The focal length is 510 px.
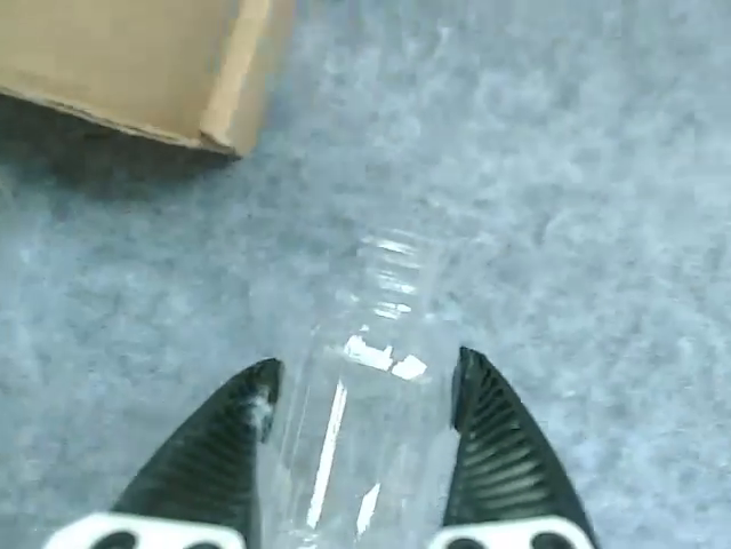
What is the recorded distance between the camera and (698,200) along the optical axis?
16.0cm

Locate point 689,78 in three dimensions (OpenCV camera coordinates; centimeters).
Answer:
(9.3, -5.9, 15.5)

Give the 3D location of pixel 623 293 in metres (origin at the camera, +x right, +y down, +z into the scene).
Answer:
(0.077, 0.006, 0.162)

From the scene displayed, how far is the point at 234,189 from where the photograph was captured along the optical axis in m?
0.150

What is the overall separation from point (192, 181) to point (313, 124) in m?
0.039

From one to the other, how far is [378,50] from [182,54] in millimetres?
55

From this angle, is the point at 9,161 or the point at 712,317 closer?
the point at 9,161

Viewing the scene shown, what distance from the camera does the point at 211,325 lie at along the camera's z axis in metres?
0.155

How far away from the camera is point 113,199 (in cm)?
14.8

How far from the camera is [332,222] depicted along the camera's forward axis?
0.153 m

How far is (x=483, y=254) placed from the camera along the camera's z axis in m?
0.158

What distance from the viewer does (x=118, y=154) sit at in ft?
0.482

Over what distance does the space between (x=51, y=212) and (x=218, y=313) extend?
0.055m

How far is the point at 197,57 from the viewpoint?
144mm

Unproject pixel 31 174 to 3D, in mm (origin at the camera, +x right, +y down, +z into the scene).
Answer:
(-98, -28, 146)

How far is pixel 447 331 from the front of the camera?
160 millimetres

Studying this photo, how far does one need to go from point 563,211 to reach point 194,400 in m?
0.127

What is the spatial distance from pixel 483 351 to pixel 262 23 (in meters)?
0.110

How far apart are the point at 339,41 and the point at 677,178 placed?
0.110m
